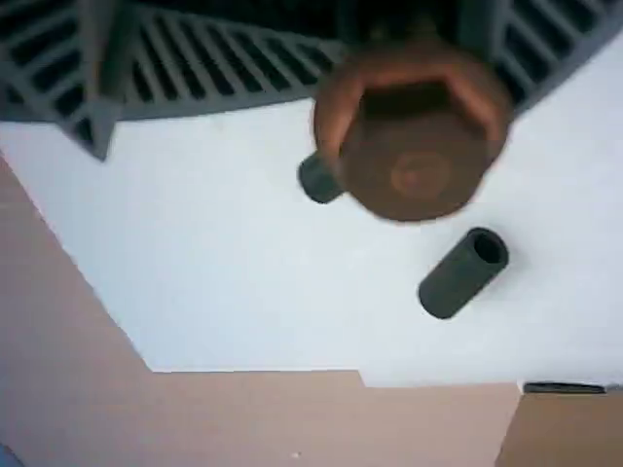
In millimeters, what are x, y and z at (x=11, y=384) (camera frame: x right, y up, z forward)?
(-150, -76, 220)

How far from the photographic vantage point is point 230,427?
23.9cm

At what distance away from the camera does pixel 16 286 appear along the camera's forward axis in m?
0.25

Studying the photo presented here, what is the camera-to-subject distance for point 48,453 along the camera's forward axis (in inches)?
8.08

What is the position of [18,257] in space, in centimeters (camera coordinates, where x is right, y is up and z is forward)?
(-17.3, -1.4, 26.1)

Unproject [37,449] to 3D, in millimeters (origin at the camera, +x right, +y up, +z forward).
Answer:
(-128, -101, 205)

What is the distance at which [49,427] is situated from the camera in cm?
21.3

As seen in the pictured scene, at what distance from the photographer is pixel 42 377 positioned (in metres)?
0.23

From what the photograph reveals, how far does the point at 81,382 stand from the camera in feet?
0.76

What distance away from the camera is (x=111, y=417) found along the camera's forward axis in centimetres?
22.4

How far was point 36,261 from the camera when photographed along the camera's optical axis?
26.2cm

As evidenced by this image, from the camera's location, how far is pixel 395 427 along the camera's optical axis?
0.859 feet
